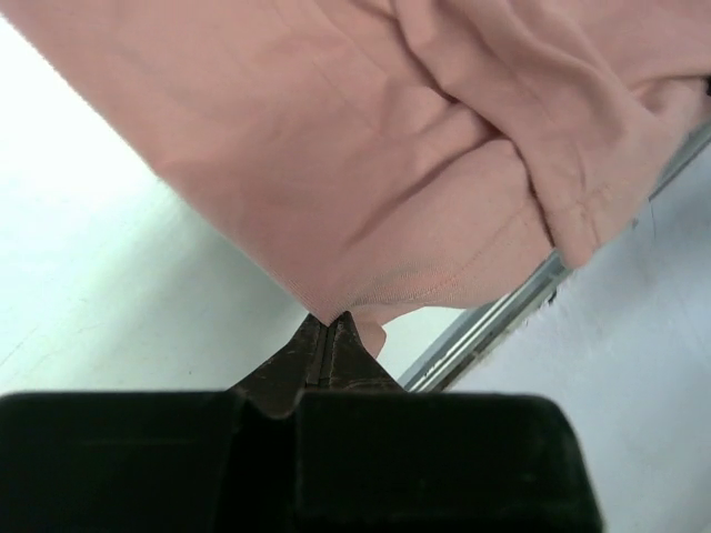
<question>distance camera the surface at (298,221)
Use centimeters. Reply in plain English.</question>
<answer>Approximately 19.4cm.</answer>
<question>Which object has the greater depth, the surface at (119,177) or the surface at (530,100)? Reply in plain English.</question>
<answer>Probably the surface at (119,177).</answer>
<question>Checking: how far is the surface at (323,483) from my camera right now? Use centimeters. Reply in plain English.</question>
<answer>3.0cm.</answer>
